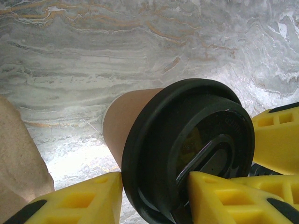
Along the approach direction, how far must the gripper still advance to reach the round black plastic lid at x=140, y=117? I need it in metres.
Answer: 0.011 metres
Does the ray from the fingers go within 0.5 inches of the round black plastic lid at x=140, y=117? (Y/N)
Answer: N
